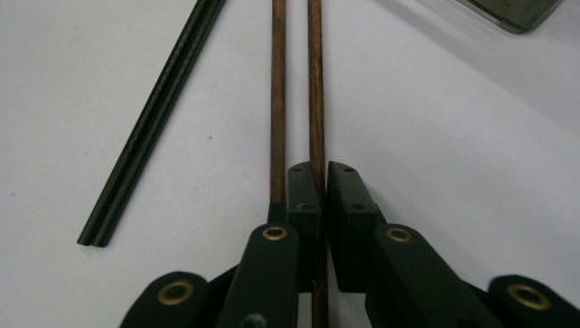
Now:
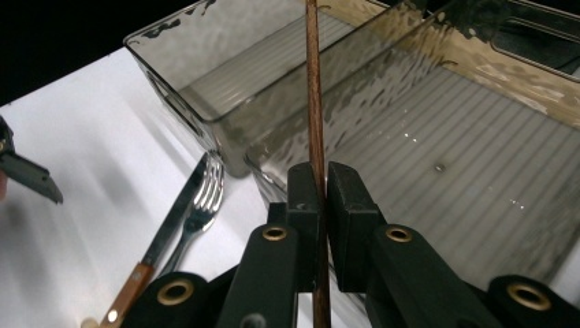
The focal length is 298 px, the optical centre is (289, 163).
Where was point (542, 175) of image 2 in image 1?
out of view
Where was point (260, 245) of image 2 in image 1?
on the gripper
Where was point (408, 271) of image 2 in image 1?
on the gripper
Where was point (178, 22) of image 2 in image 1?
out of view
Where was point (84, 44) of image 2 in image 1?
out of view
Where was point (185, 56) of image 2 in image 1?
out of view
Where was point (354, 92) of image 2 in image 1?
out of view
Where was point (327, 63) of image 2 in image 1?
out of view
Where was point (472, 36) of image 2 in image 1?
out of view
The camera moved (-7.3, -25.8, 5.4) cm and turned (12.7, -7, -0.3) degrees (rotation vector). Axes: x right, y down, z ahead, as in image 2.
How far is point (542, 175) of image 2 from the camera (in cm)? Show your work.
Same point in image 1: out of view, so can't triangulate
Depth by eye ≈ 23.2 cm
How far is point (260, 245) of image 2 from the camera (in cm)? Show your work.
Same point in image 1: it moves with the camera, so can't triangulate
Depth by eye ≈ 6.5 cm
